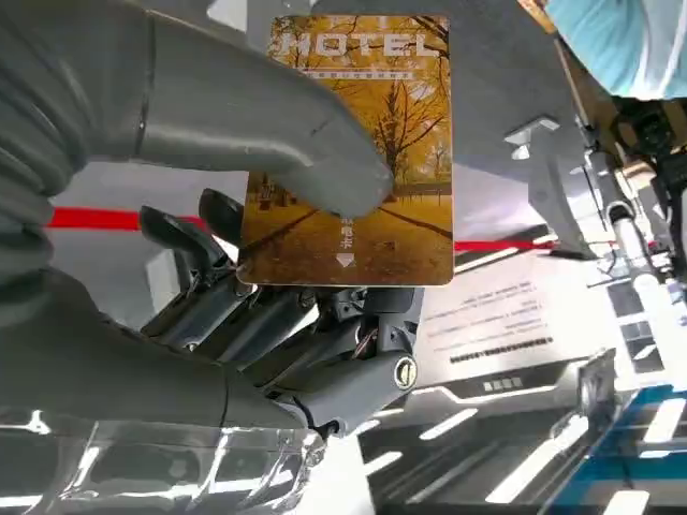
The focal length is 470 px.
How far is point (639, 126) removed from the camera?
1.72 m

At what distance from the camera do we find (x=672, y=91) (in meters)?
0.53

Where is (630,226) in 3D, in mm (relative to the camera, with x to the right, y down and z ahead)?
(1103, -118, 1702)

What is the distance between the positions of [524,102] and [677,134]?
4.221ft

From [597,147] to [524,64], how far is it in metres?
0.80

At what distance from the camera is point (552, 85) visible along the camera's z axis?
2.69 metres

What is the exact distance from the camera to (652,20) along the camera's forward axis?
1.587ft

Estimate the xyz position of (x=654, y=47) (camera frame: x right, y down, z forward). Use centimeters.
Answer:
(34.9, -23.6, 49.6)

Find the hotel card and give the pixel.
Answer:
[412,140]

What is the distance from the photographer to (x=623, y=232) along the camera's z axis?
1.72 metres

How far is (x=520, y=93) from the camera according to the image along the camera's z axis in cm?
269.8

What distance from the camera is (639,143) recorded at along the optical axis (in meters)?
1.73

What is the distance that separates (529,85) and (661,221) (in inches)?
50.66

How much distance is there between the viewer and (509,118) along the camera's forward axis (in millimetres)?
2985

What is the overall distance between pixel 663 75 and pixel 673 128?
144.6 cm
